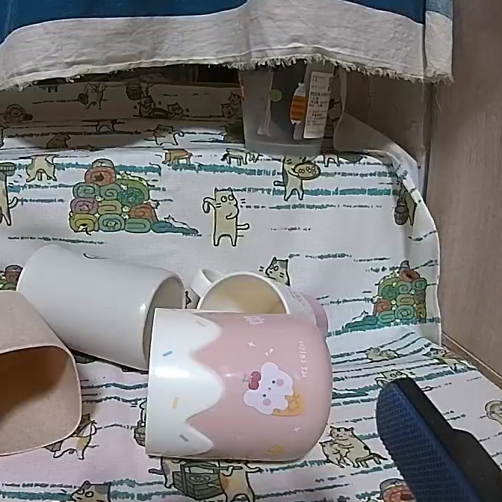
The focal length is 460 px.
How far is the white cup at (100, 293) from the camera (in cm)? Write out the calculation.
Real span ~ 7.2 cm
Edges: (82, 351), (111, 259)
Span in the image = sqrt((111 - 82)**2 + (351 - 259)**2) = 96 px
Distance = focal length * real span / span in the image = 460 * 7.2 / 96 = 34.5 cm
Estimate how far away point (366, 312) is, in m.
0.438
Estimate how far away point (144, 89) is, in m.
0.520
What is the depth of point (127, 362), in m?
0.323
